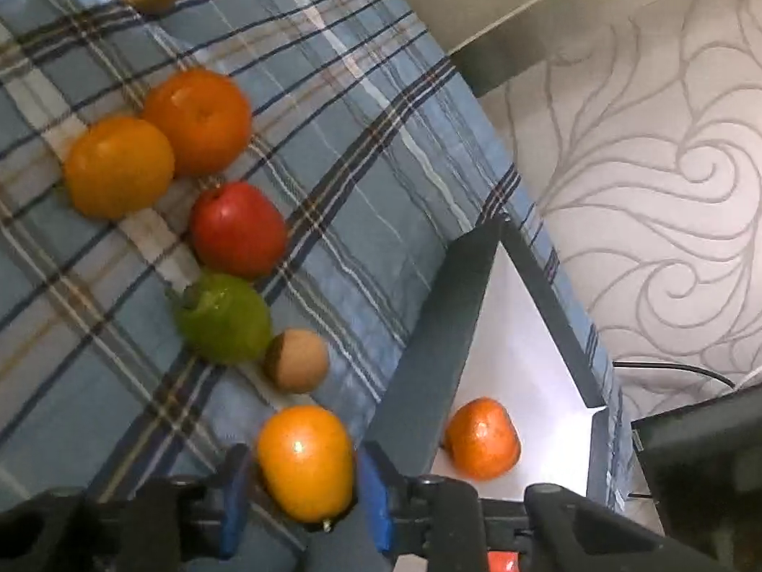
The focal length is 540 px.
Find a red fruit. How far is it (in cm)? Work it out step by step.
Position in the image: (236, 228)
Opposite edges: (190, 214), (286, 243)
Size in pixels = √((286 - 190)² + (243 - 214)²) = 100 px
Physical size ≈ 3.3 cm
Depth = focal length × physical size / size in pixels = 540 × 3.3 / 100 = 17.8 cm
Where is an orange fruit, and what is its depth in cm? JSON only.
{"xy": [200, 107], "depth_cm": 16.7}
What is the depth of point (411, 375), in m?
0.221
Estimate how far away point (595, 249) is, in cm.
56.9
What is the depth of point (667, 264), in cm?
53.2
